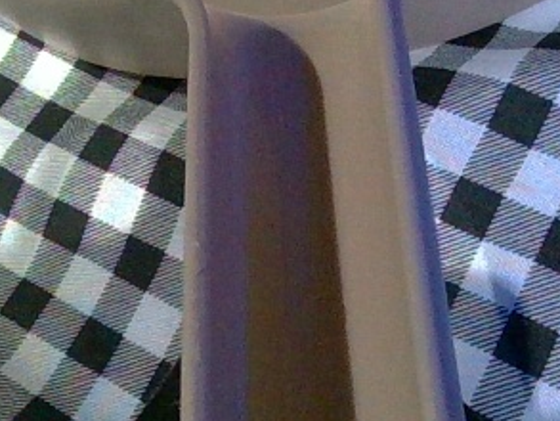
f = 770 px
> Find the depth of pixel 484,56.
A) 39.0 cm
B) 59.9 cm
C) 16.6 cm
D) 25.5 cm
C
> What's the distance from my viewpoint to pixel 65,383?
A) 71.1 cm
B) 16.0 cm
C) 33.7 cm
B
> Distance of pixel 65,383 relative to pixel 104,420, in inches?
0.5 in.
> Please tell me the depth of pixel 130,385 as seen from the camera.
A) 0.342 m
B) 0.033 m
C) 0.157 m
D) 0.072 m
C
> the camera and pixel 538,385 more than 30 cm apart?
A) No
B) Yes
A
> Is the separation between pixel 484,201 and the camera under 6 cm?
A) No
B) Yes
A
